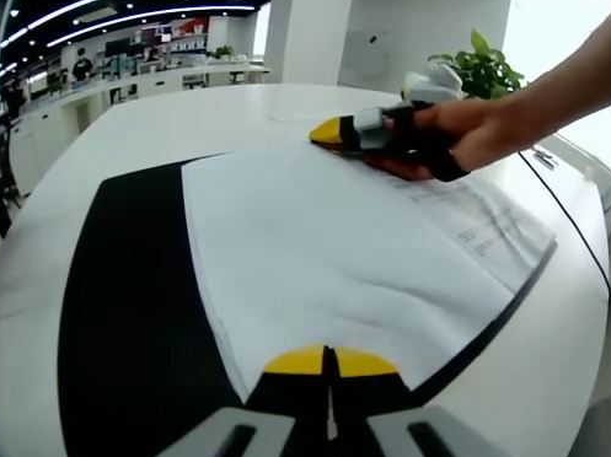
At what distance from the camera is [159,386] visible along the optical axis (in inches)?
3.70

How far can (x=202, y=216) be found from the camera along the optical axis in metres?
0.201

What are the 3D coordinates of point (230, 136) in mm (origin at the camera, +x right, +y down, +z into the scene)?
(-115, -137, 364)

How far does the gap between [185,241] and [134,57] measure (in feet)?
18.825

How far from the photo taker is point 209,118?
1.487 ft

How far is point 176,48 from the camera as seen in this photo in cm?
546.3

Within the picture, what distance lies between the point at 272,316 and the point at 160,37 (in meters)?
5.304

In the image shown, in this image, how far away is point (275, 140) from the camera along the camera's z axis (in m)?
0.357

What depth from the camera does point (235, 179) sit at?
0.251 metres

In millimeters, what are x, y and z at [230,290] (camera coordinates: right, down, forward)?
(-45, 36, 146)

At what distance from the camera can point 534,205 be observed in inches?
11.70

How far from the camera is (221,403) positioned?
94 mm

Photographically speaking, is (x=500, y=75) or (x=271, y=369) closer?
(x=271, y=369)

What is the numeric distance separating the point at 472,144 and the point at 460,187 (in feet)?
0.292

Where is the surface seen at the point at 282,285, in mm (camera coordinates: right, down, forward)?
(-14, 34, 151)

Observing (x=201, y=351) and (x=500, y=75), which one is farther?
(x=500, y=75)

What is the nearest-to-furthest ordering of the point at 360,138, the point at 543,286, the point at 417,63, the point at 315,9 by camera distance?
the point at 543,286
the point at 360,138
the point at 315,9
the point at 417,63

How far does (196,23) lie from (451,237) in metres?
8.416

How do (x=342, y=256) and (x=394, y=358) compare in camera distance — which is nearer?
(x=394, y=358)

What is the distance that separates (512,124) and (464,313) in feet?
0.589

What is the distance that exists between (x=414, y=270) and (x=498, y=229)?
134mm

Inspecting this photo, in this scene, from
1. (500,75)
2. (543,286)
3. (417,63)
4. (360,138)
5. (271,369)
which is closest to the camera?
(271,369)

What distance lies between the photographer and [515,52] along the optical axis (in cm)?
134.1
